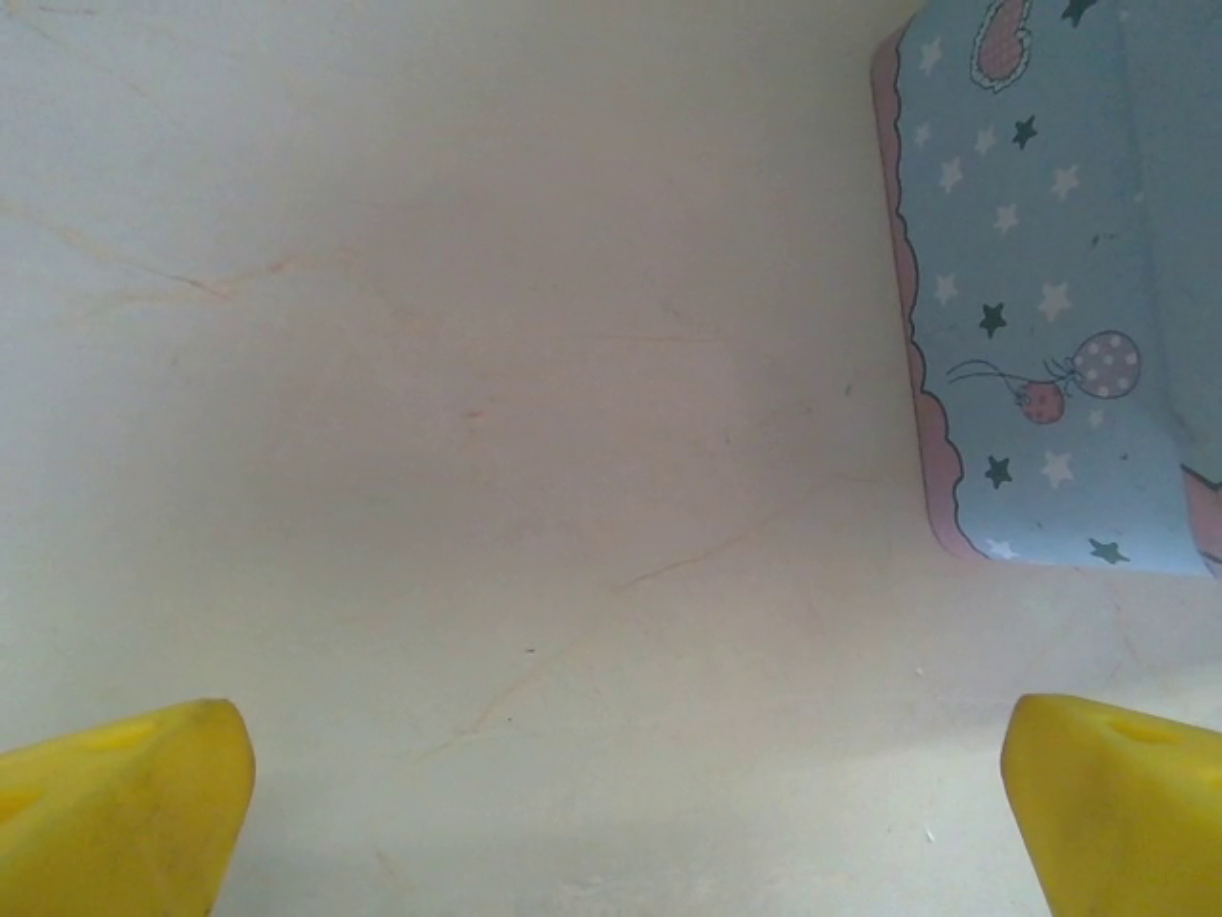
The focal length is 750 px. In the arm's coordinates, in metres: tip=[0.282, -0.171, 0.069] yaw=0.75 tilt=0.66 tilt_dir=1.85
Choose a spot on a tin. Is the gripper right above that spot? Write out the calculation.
Tin: at (1051, 287)
Spot straight below the gripper: (536, 667)
Error right in the image ≈ 0.083 m
Error up in the image ≈ 0.067 m
Image right, in the arm's axes = (cos(yaw), sin(yaw)) = (cos(0.75), sin(0.75)) = (0.732, 0.682)
Image up, in the arm's axes = (-sin(yaw), cos(yaw)) = (-0.682, 0.732)
Move = error right · image right + error up · image up = 0.083 · (0.732, 0.682) + 0.067 · (-0.682, 0.732) = (0.015, 0.106) m
Goal = tip + move = (0.282, -0.171) + (0.015, 0.106) = (0.297, -0.065) m
Distance to move = √(0.015² + 0.106²) = 0.107 m
Lined up (within 0.02 m)? 0.107 ≥ 0.02, so no
